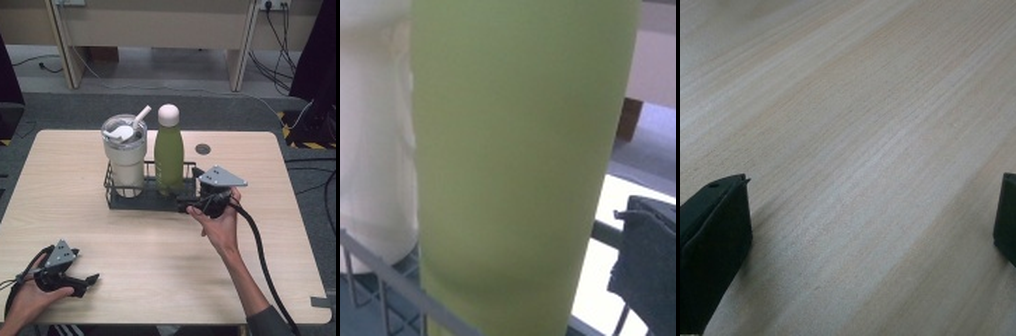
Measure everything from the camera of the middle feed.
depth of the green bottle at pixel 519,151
Roughly 12.0 cm.

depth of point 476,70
Roughly 11.2 cm.

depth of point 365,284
Roughly 24.9 cm.

